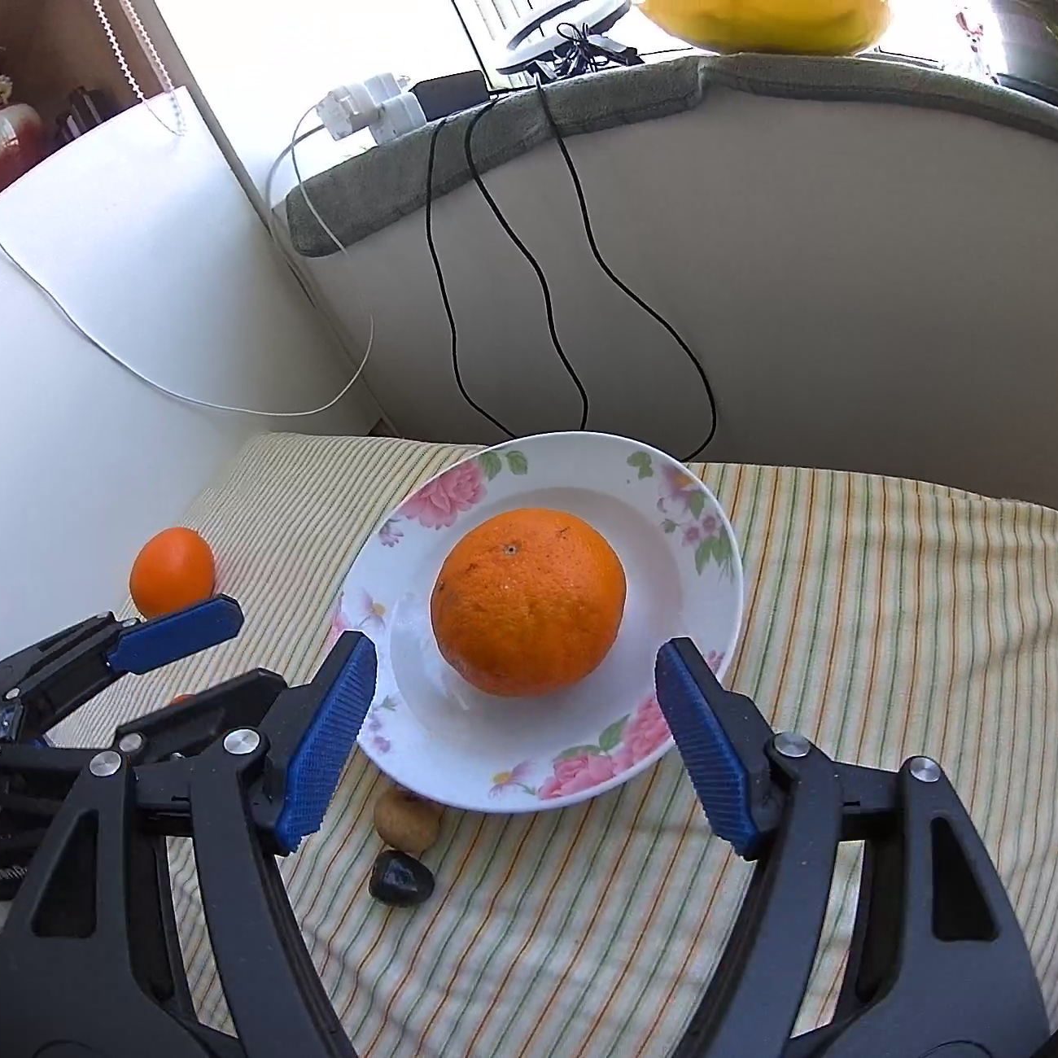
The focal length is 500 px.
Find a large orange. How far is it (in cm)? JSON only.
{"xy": [529, 596], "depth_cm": 15.9}
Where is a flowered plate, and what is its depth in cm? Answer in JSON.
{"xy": [461, 747], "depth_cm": 17.7}
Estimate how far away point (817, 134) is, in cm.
18.9
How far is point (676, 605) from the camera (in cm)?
18.5
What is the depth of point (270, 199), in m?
0.421
